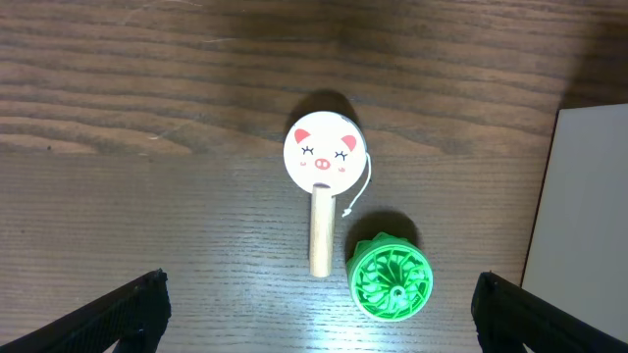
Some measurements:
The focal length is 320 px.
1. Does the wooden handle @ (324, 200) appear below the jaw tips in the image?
nope
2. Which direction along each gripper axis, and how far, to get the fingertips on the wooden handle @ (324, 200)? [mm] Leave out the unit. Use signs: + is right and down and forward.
(5, 24, 95)
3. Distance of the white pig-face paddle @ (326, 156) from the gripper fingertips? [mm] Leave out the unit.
104
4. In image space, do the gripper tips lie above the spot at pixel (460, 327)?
yep
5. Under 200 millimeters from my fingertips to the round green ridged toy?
yep
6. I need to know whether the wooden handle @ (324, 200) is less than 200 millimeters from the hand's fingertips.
yep
